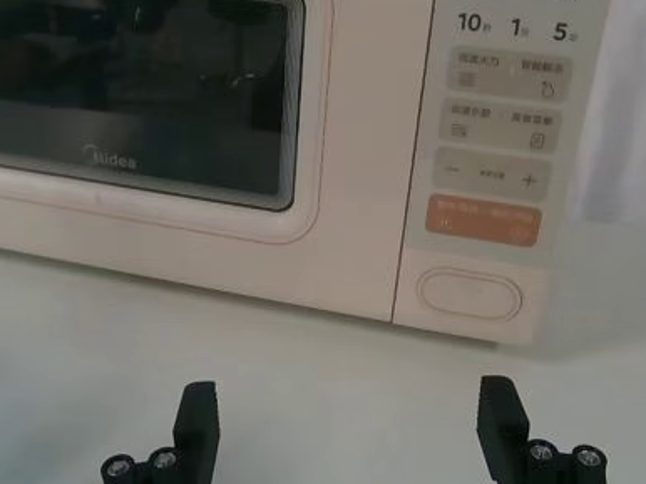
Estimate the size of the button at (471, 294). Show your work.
True span ~ 5.8 cm
Endpoints: (417, 287), (523, 302)
Span in pixels = sqrt((523 - 417)**2 + (302 - 287)**2) = 107 px
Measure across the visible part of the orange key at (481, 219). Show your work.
True span ~ 5.8 cm
Endpoints: (427, 211), (537, 228)
Span in pixels = sqrt((537 - 427)**2 + (228 - 211)**2) = 111 px
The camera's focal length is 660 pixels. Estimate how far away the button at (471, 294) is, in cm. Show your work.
Distance = focal length * true span / span in pixels = 660 * 5.8 / 107 = 35.8 cm
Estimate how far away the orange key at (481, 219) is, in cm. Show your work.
Distance = focal length * true span / span in pixels = 660 * 5.8 / 111 = 34.5 cm
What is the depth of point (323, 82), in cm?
34.0
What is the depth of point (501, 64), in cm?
31.6
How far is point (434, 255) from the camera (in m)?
0.360
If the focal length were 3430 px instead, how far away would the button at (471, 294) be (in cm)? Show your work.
Distance = focal length * true span / span in pixels = 3430 * 5.8 / 107 = 185.9 cm
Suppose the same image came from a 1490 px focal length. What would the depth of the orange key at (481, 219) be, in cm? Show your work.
Distance = focal length * true span / span in pixels = 1490 * 5.8 / 111 = 77.9 cm
